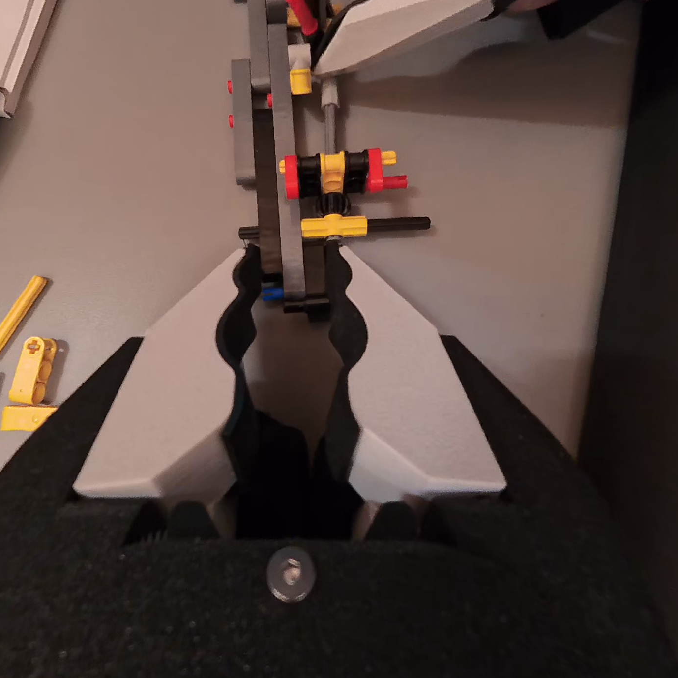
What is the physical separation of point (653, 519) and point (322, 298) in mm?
119

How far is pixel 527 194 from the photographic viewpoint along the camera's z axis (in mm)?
160

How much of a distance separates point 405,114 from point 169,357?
0.138 m

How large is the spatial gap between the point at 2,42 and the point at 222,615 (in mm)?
222

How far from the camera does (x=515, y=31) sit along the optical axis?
0.167 metres

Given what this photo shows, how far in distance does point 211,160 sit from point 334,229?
0.060m

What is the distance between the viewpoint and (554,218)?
16.0 centimetres

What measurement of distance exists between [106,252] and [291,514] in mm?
118

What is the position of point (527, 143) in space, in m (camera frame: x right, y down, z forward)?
(0.075, -0.081, 0.162)

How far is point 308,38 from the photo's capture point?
13.5cm

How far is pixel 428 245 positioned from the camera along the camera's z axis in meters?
0.155

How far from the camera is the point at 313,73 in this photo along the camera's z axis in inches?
5.51

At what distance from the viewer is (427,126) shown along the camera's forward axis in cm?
15.9

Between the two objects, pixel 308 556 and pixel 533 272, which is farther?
pixel 533 272

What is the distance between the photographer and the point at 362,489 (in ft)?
0.255

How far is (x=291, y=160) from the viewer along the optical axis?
125 millimetres

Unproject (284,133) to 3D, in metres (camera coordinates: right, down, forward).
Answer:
(-0.022, -0.080, 0.143)

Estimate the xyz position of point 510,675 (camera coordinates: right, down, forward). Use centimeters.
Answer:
(1.7, 3.5, 4.8)

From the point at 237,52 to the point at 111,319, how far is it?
124 millimetres
